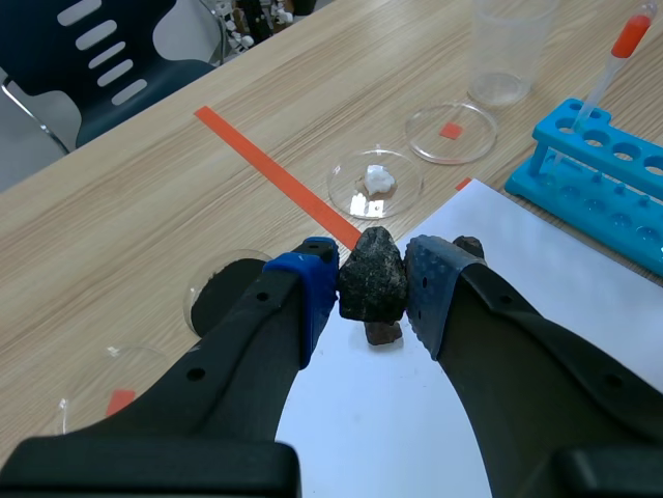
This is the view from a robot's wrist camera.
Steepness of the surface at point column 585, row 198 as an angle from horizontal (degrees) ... 4°
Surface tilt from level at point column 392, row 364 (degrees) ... 0°
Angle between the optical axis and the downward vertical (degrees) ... 36°
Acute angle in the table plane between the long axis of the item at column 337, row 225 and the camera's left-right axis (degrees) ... 50°
